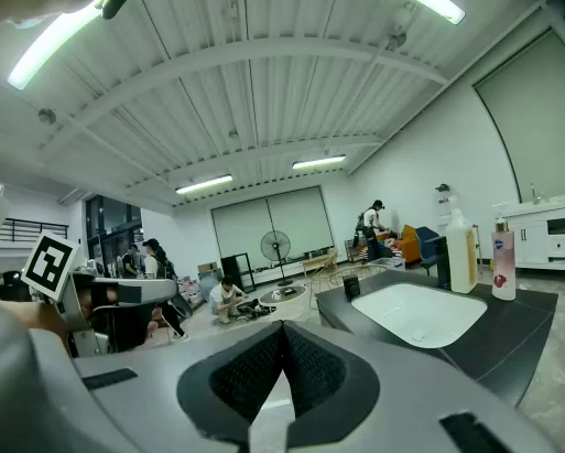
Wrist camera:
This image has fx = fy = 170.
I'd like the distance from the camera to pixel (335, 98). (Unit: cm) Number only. 211
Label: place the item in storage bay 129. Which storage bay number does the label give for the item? Bay 129.
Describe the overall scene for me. This is a wide-angle view of a large, bright room with white walls and long ceiling lights, seen from just behind a dark gripper. A sink set in a dark countertop with bottles beside it is on the right. Several people are busy further back, near a large standing fan and covered windows.
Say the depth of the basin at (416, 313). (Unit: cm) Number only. 38
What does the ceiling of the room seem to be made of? It seems to be made of corrugated metal sheets.
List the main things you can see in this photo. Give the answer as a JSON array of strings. ["gripper jaws", "sink", "dark countertop", "pump bottles", "standing fan", "people", "ceiling lights", "black and white square marker", "window blinds", "white cabinet"]
